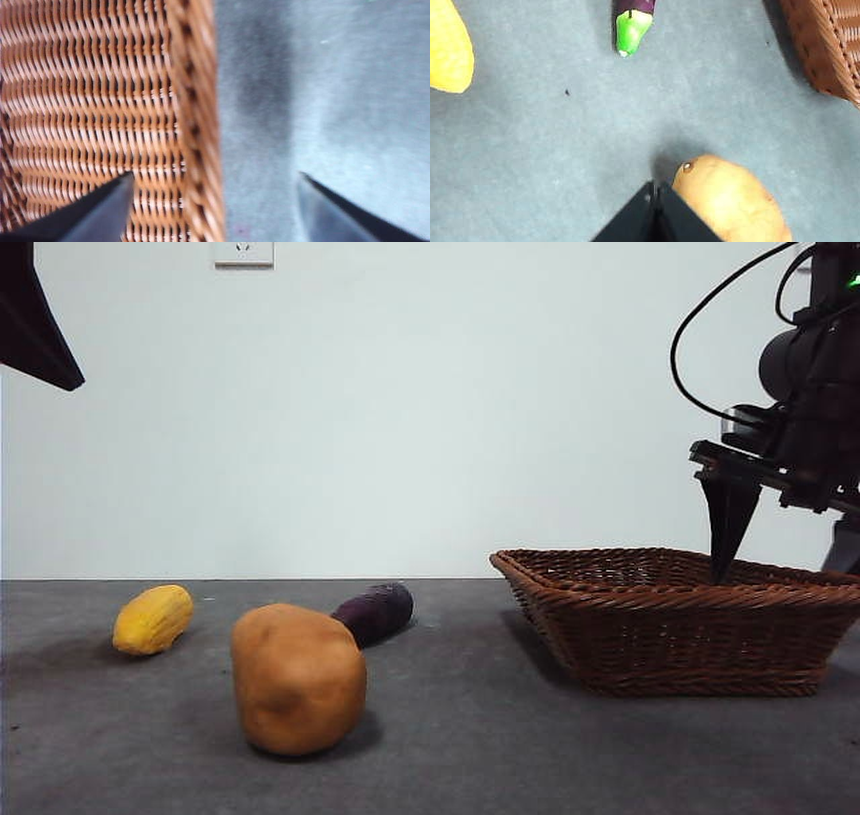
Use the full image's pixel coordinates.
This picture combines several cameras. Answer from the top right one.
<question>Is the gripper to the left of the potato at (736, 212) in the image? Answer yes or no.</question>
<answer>yes</answer>
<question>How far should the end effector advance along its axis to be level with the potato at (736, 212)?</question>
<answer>13.1 centimetres</answer>
